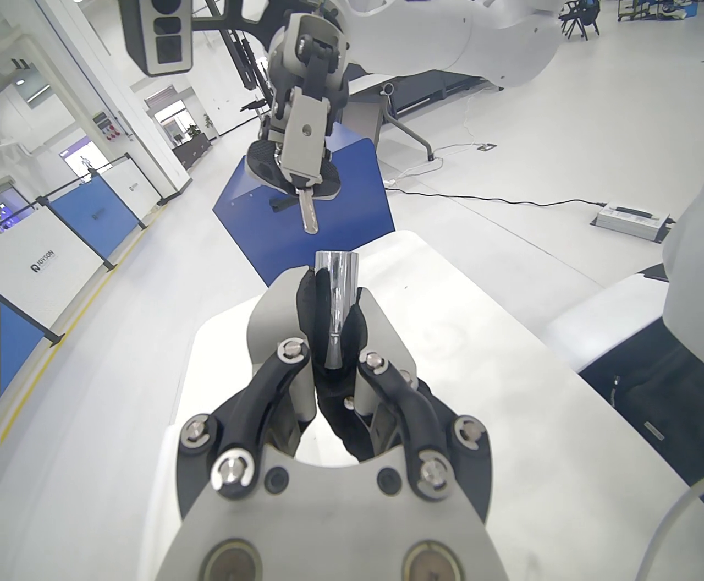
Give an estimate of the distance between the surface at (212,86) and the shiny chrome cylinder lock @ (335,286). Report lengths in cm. 721 cm
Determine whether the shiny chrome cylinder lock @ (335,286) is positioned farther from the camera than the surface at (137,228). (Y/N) N
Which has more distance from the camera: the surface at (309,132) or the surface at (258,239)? the surface at (258,239)
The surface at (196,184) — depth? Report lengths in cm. 569 cm
